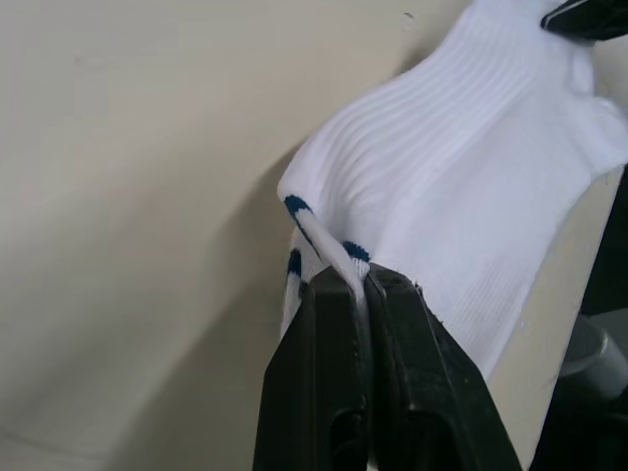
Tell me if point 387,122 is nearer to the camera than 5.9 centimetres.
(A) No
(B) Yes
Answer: (A)
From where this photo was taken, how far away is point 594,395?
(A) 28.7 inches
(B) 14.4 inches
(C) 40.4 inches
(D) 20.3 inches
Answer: (B)
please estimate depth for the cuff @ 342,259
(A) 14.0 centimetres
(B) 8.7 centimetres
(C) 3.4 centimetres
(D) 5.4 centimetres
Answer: (B)
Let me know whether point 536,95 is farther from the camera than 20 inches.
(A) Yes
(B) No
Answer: (B)
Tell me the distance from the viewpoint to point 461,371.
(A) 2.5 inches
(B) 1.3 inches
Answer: (A)
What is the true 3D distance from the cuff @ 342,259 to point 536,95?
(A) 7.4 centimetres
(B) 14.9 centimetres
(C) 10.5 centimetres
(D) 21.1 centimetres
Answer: (B)
